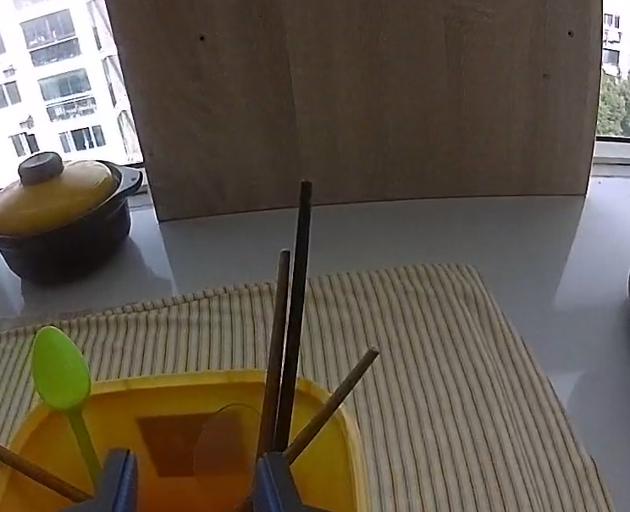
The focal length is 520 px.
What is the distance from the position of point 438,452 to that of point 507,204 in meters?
0.36

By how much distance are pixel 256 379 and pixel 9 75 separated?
583 mm

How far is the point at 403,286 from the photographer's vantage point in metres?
0.47

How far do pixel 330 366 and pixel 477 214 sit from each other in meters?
0.29

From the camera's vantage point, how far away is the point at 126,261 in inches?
20.92

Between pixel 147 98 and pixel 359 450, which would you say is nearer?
pixel 359 450

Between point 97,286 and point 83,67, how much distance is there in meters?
0.29

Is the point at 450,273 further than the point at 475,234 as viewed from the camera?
No

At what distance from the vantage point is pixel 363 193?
0.60 meters

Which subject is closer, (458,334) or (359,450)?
(359,450)

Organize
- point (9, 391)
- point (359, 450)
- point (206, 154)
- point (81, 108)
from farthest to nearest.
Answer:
point (81, 108), point (206, 154), point (9, 391), point (359, 450)

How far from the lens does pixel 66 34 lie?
0.55 metres

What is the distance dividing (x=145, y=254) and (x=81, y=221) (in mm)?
92

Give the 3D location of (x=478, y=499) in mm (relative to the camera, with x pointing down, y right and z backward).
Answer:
(149, 114, -300)

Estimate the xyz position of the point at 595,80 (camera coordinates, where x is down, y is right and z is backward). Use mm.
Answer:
(-218, 353, -545)

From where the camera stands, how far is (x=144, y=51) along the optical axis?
490 mm

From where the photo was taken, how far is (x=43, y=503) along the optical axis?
187 millimetres

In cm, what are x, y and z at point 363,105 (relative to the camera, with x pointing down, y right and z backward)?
(-16.2, 5.8, -54.9)

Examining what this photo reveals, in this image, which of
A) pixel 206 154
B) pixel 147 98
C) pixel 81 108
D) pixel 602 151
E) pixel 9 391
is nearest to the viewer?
pixel 9 391

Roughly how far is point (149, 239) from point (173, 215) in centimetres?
4.5

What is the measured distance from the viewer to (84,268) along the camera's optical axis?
1.649ft

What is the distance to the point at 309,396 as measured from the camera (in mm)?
206

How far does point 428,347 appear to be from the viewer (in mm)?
410
